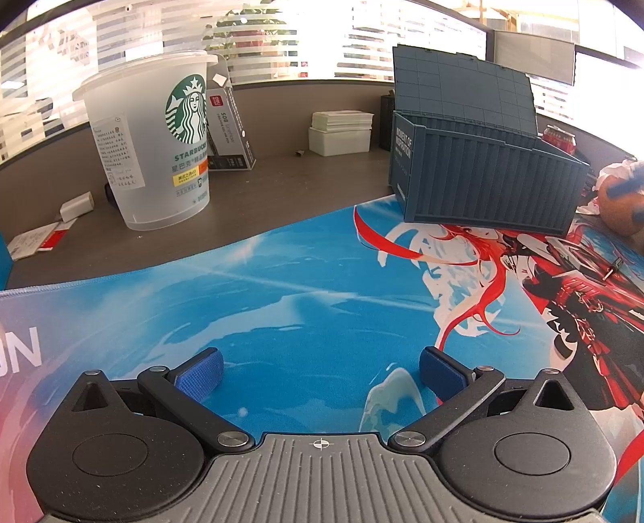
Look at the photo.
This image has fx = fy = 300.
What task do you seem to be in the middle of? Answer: It isn't clear yet, as my gripper is open and empty over the desk, perhaps about to pick something up.
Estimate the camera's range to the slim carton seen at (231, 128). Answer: 14.7 inches
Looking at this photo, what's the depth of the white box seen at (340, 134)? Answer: 18.7 inches
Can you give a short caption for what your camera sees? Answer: Open gripper above a colorful desk mat
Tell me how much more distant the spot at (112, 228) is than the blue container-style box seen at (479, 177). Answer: 1.9 inches
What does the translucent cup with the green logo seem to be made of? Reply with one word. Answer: Plastic
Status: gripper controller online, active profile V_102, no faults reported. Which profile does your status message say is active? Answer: The active profile is V_102.
